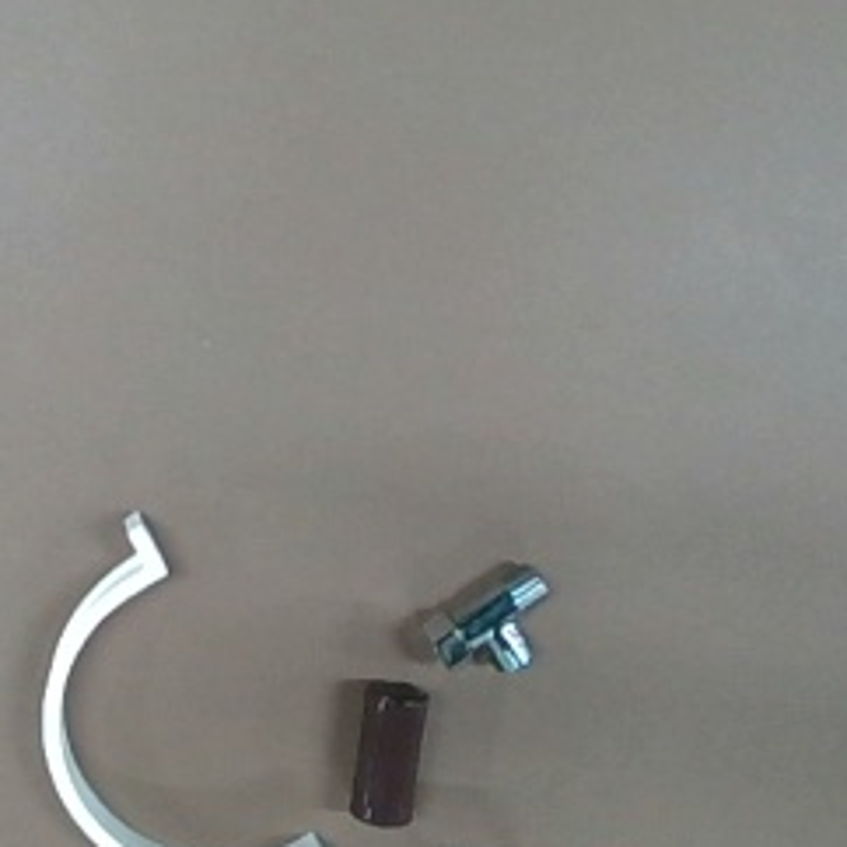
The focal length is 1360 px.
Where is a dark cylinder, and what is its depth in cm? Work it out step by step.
Location: (397, 708)
Edges: (380, 825), (398, 682)
Size in pixels = sqrt((398 - 380)**2 + (825 - 682)**2) = 144 px
Physical size ~ 6.6 cm
Distance = focal length * physical size / size in pixels = 1360 * 6.6 / 144 = 62.3 cm
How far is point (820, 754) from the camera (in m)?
0.657
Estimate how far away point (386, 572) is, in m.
0.628
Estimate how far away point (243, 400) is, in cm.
61.3
